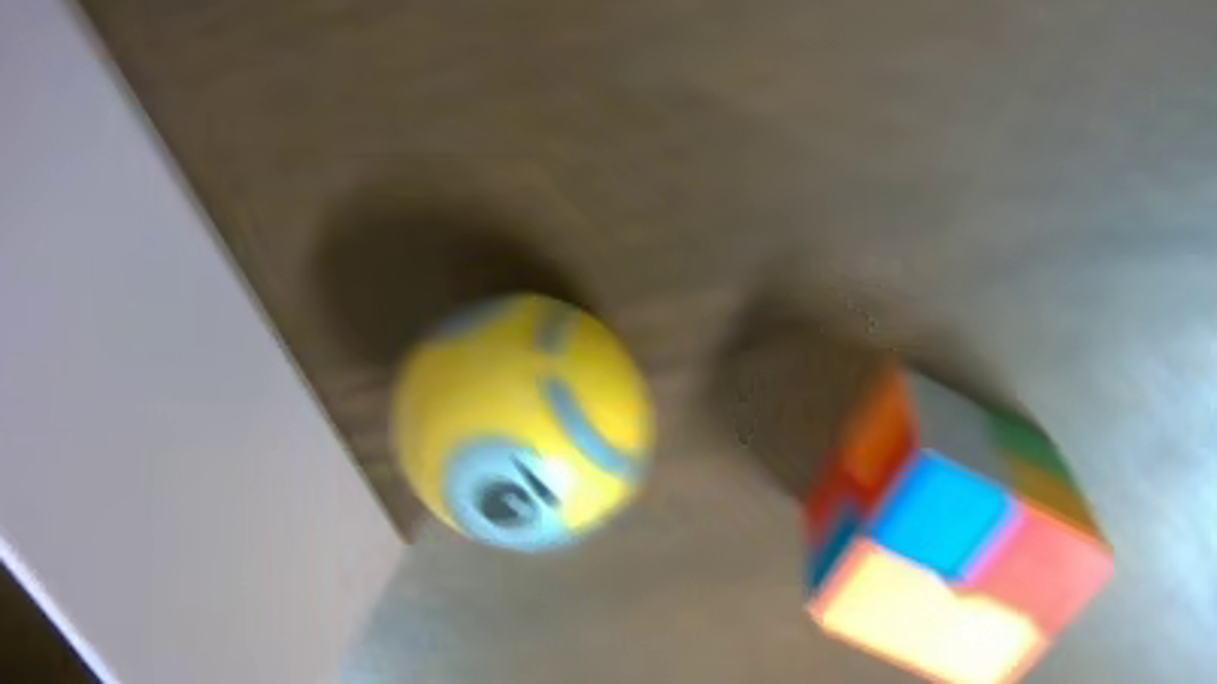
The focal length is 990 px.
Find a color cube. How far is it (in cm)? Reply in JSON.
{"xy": [958, 549], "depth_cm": 21.7}
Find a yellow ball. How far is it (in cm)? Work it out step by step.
Position in the image: (522, 407)
Endpoints: (446, 321), (598, 525)
Apparent span = sqrt((598 - 446)^2 + (525 - 321)^2) = 254 px
Real span ≈ 5.6 cm
Distance from the camera = focal length * real span / apparent span = 990 * 5.6 / 254 = 21.8 cm
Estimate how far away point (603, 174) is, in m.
0.236
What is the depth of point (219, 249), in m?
0.249
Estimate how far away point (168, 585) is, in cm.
21.0
